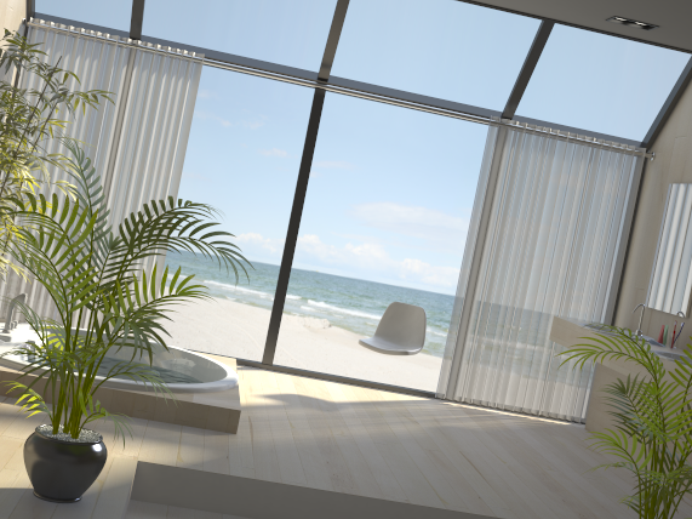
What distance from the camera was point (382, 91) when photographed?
7.69 m

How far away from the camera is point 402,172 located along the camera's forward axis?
59.0 ft

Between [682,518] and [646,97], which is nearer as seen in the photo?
[682,518]

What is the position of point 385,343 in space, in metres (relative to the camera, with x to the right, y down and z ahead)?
(0.28, 0.58, 7.43)

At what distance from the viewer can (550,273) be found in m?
7.86

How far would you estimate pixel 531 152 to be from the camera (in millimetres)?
7717

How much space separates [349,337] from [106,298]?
14.3m

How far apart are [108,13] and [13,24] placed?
1033 centimetres

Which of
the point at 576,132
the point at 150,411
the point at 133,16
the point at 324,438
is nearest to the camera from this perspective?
the point at 150,411

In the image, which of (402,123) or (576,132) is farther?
(402,123)

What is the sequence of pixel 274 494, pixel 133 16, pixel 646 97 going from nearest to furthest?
pixel 274 494, pixel 133 16, pixel 646 97

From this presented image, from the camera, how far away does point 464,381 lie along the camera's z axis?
25.5 ft

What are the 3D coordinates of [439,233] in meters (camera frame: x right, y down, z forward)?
(1.57, -0.44, 18.00)

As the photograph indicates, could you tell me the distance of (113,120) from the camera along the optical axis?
737cm

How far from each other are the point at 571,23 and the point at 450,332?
2.33 m

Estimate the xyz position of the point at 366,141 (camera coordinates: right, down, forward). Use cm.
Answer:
(35, -199, 1797)

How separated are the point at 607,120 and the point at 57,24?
1212cm

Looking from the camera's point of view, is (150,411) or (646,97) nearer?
(150,411)

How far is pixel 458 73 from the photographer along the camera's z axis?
17.9 meters

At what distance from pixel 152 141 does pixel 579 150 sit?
10.1ft

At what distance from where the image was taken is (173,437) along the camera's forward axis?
206 inches

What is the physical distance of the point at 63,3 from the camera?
16.6m

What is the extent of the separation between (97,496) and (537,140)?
15.4 ft
